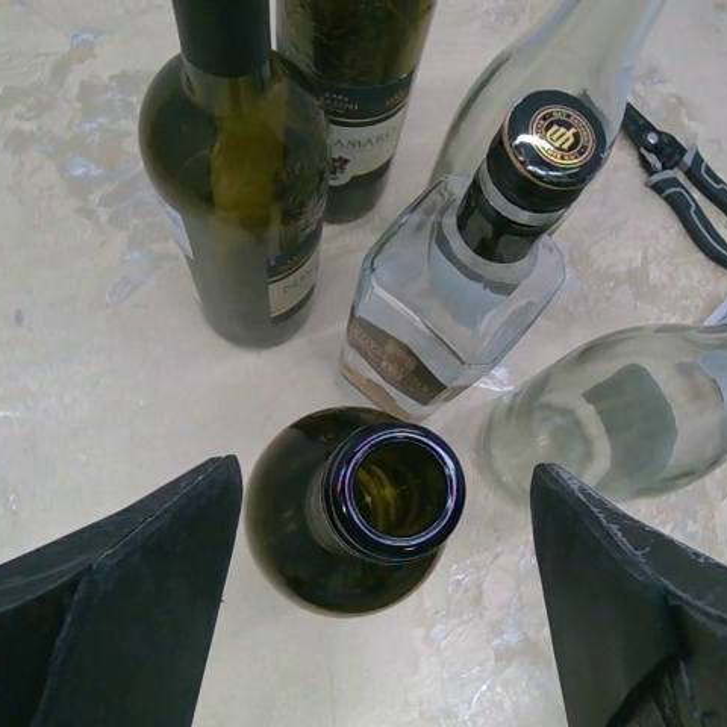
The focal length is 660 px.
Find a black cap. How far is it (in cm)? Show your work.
Pixel: (218, 34)
Endpoints: (179, 38), (270, 38)
Size in pixels = 270 - 179 = 91 px
Physical size ~ 2.7 cm
Distance = focal length * physical size / size in pixels = 660 * 2.7 / 91 = 19.6 cm
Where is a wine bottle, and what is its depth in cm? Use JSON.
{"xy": [638, 412], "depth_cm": 26.7}
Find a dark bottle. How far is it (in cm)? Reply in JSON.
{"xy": [353, 41], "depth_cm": 28.8}
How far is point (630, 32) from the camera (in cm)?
25.4
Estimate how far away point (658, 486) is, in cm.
28.9
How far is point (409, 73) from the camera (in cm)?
32.4
